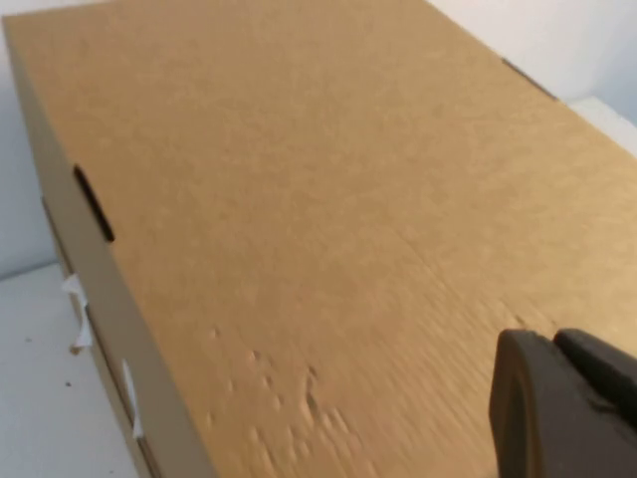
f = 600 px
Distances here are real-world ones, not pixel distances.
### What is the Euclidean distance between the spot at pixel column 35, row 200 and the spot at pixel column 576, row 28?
70.3 centimeters

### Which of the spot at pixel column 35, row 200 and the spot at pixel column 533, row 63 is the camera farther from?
The spot at pixel column 533, row 63

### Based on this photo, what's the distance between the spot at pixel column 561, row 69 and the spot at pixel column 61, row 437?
77.9 centimeters

